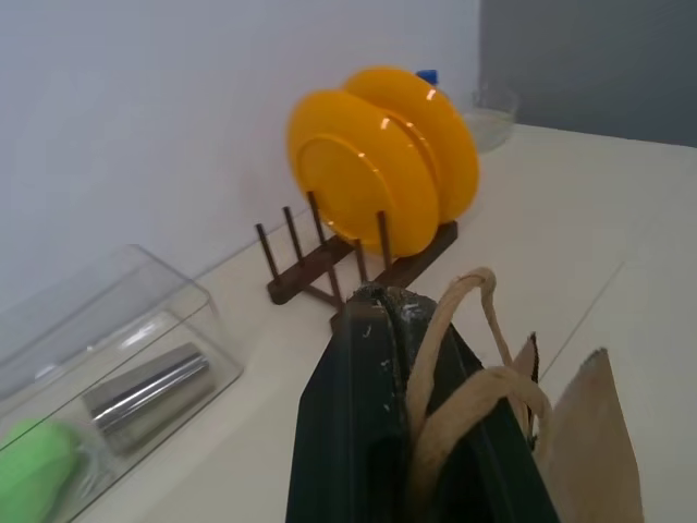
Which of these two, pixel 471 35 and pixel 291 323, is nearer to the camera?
pixel 291 323

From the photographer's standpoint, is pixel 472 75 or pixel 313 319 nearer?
pixel 313 319

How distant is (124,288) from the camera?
1.606 ft

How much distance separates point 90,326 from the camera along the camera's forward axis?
18.51 inches

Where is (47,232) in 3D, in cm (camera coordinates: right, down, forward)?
(-30.1, -3.2, 42.8)

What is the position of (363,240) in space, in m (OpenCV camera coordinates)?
(0.015, -0.026, 0.472)

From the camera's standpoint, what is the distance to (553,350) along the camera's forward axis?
373mm

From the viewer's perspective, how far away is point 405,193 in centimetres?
39.0

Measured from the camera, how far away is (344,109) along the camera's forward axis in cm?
37.6

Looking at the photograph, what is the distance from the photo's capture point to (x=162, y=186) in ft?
1.629

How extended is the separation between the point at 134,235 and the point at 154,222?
2.6cm

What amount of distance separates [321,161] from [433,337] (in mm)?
382

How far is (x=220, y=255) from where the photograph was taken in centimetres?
57.1

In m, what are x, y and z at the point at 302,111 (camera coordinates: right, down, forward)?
(-0.045, -0.146, 0.412)

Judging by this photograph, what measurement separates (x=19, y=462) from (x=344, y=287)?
314 mm

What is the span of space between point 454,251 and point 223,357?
0.933 feet

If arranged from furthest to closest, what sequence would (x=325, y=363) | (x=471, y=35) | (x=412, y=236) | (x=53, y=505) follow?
(x=471, y=35) → (x=412, y=236) → (x=53, y=505) → (x=325, y=363)

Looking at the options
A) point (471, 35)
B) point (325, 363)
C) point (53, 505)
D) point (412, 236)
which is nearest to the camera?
point (325, 363)

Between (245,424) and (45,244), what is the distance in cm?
27.3

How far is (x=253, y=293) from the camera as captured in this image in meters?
0.516

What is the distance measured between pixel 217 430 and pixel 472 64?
2.684 feet

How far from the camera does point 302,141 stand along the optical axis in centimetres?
43.3

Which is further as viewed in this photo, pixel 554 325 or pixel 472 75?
pixel 472 75
